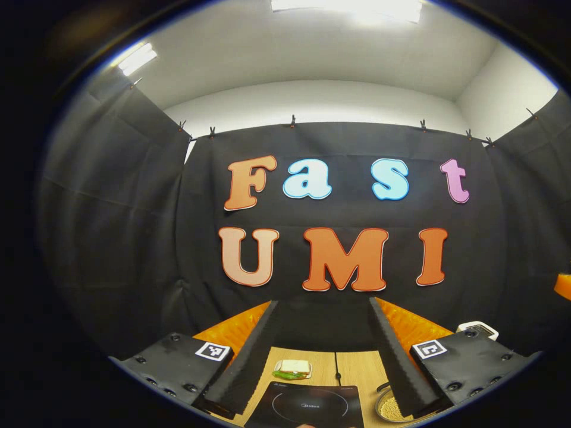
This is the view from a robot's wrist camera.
Q1. Depth to pixel (437, 233), please. Answer in metres.
A1. approx. 0.61 m

Q2. Which has the lower depth value, pixel (235, 116) or pixel (267, 257)?
A2. pixel (267, 257)

Q3. camera to pixel (328, 107) distance pls
Answer in metres.
A3. approx. 1.59 m

Q4. Estimate the distance between the camera and pixel (312, 106). Answer in metres.
A4. approx. 1.64 m

Q5. Determine whether pixel (397, 293) or pixel (398, 107) is closer to the camera.
A5. pixel (397, 293)

